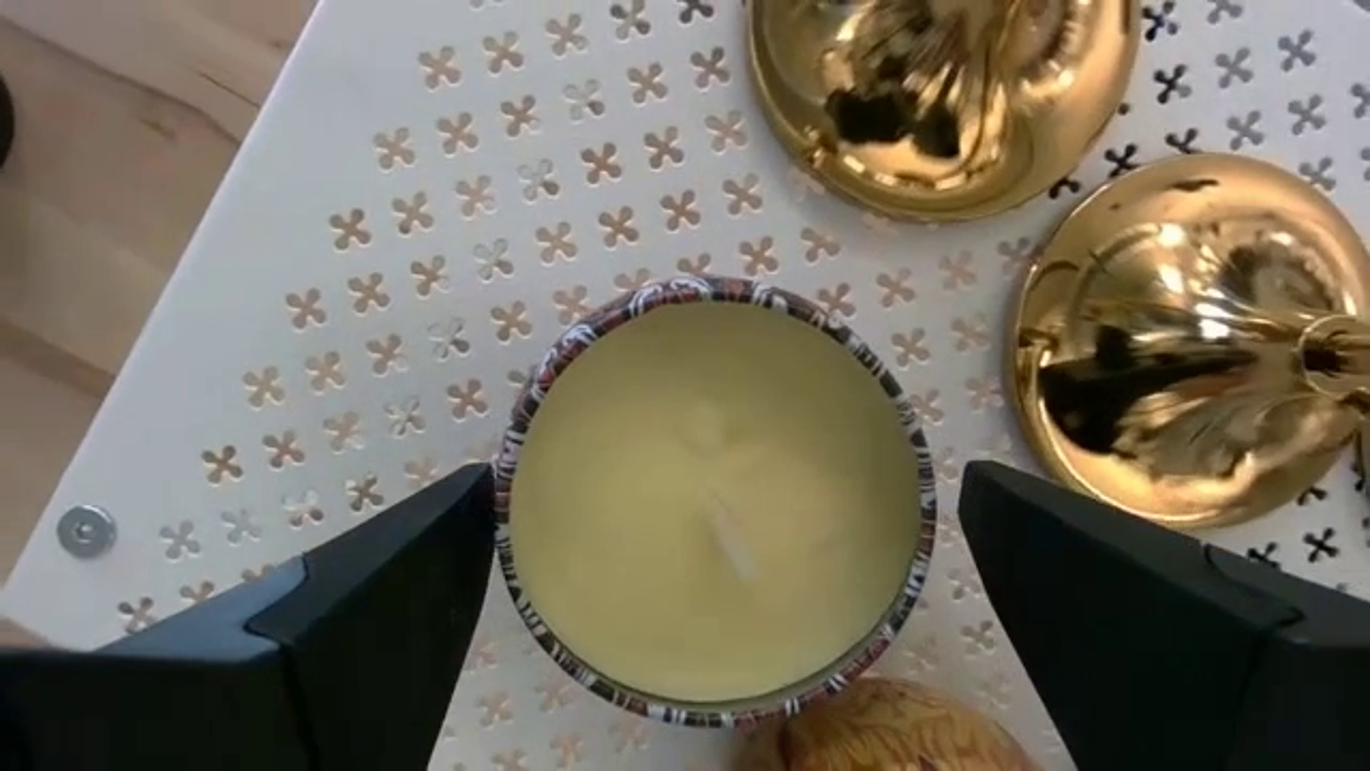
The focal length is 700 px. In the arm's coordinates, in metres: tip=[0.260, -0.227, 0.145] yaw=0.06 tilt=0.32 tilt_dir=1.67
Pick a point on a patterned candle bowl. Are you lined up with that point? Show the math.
Patterned candle bowl: at (716, 491)
Going straight down, the gripper lands at: (748, 502)
Error right in the image ≈ -0.006 m
Error up in the image ≈ 0.003 m
Image right, in the arm's axes = (cos(yaw), sin(yaw)) = (cos(0.06), sin(0.06)) = (0.998, 0.060)
Image up, in the arm's axes = (-sin(yaw), cos(yaw)) = (-0.060, 0.998)
Move = error right × image right + error up × image up = -0.006 × (0.998, 0.060) + 0.003 × (-0.060, 0.998) = (-0.006, 0.003) m
New position = tip + move = (0.260, -0.227) + (-0.006, 0.003) = (0.254, -0.224) m
Distance to move = √((-0.006)² + 0.003²) = 0.007 m
Lined up (within 0.02 m)? 0.007 < 0.02, so yes
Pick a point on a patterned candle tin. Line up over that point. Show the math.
Patterned candle tin: at (681, 290)
Going straight down, the gripper lands at: (748, 502)
Error right in the image ≈ -0.011 m
Error up in the image ≈ 0.032 m
Image right, in the arm's axes = (cos(yaw), sin(yaw)) = (cos(0.06), sin(0.06)) = (0.998, 0.060)
Image up, in the arm's axes = (-sin(yaw), cos(yaw)) = (-0.060, 0.998)
Move = error right × image right + error up × image up = -0.011 × (0.998, 0.060) + 0.032 × (-0.060, 0.998) = (-0.013, 0.031) m
New position = tip + move = (0.260, -0.227) + (-0.013, 0.031) = (0.247, -0.196) m
Distance to move = √((-0.013)² + 0.031²) = 0.034 m
Lined up before the move (within 0.02 m)? 0.034 ≥ 0.02, so no
